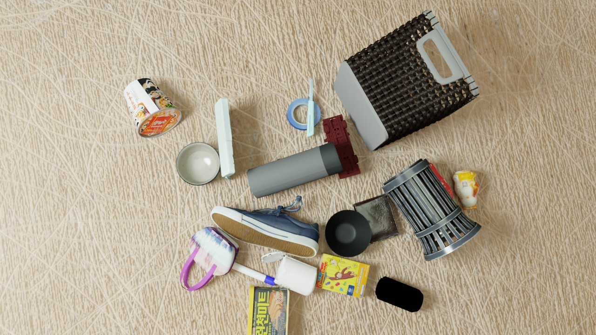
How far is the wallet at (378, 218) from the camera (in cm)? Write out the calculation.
Edge pixels: (369, 198), (382, 240)
Actual span parallel to the image plane ≈ 11.9 cm
Span in the image = √((382 − 369)² + (240 − 198)²) = 44 px
Focal length ≈ 430 px
Distance = focal length × actual span / span in the image = 430 × 11.9 / 44 = 116.3 cm
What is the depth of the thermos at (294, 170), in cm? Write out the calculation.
Edge pixels: (249, 185), (338, 156)
Actual span parallel to the image plane ≈ 24.6 cm
Span in the image = √((338 − 249)² + (185 − 156)²) = 94 px
Distance = focal length × actual span / span in the image = 430 × 24.6 / 94 = 112.5 cm
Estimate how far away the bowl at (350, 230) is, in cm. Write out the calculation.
Edge pixels: (348, 209), (348, 257)
Actual span parallel to the image plane ≈ 12.7 cm
Span in the image = 257 − 209 = 48 px
Distance = focal length × actual span / span in the image = 430 × 12.7 / 48 = 113.8 cm
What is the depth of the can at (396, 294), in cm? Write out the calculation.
Edge pixels: (376, 285), (422, 303)
Actual span parallel to the image plane ≈ 13.1 cm
Span in the image = √((422 − 376)² + (303 − 285)²) = 49 px
Distance = focal length × actual span / span in the image = 430 × 13.1 / 49 = 115.0 cm
